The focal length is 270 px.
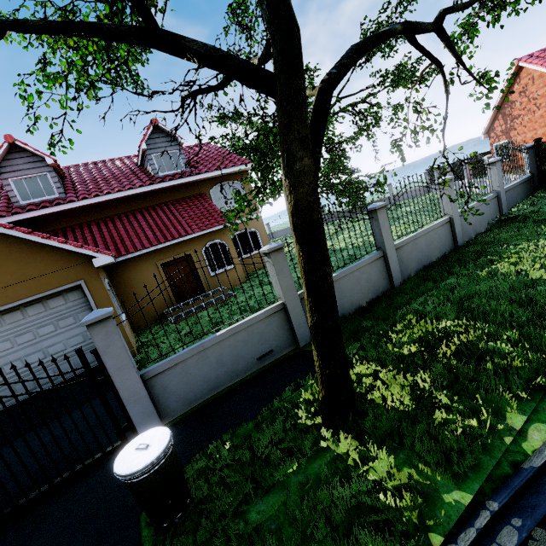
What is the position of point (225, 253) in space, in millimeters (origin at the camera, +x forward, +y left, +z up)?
(14234, 2469, 1001)

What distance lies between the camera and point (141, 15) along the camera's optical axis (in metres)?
3.73

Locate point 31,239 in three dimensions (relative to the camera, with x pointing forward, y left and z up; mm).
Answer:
(7242, 6416, 894)

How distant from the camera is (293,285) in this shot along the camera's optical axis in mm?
6477

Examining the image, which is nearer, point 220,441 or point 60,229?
point 220,441

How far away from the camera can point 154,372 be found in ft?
16.9

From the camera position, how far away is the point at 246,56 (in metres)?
8.72

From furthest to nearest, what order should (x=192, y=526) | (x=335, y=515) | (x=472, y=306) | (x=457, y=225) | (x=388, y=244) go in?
1. (x=457, y=225)
2. (x=388, y=244)
3. (x=472, y=306)
4. (x=192, y=526)
5. (x=335, y=515)

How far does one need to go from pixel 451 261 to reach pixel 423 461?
7.33 meters

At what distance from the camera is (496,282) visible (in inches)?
257

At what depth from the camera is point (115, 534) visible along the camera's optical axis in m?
3.43

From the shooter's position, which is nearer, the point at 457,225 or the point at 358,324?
the point at 358,324

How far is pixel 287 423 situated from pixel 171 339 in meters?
5.87

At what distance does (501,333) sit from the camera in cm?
466

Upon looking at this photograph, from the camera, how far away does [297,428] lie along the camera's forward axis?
13.7 feet

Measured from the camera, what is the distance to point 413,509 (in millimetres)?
2734

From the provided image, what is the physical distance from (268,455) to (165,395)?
2447mm

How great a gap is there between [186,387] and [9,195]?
499 inches

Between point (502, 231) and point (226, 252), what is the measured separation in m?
11.6

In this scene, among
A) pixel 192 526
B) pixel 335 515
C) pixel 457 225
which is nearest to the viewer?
pixel 335 515

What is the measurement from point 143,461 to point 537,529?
12.5ft

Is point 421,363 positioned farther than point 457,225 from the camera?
No

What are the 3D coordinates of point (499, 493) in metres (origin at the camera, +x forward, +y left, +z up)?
(2.65, -2.20, -2.14)
